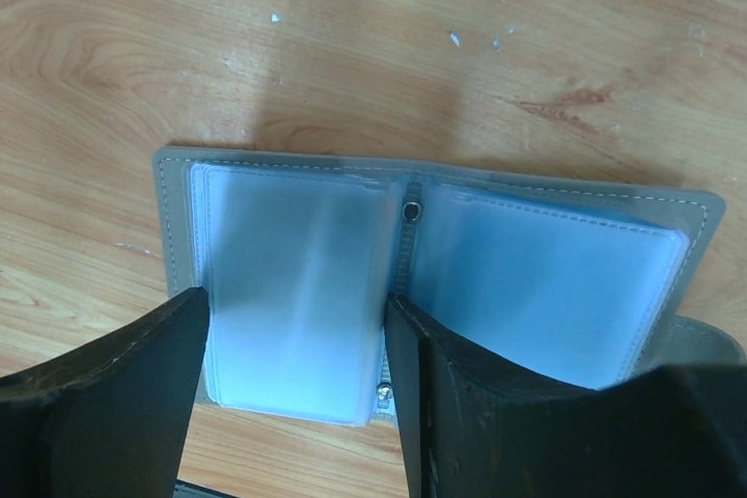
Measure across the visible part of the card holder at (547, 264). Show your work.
Real size ≈ 16.9 cm
Opposite edges: (169, 281), (674, 309)
Size in pixels = √((674 − 169)² + (309 − 281)²) = 506 px
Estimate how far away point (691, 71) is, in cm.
11.4
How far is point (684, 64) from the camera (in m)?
0.11
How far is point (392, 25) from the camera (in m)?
0.12
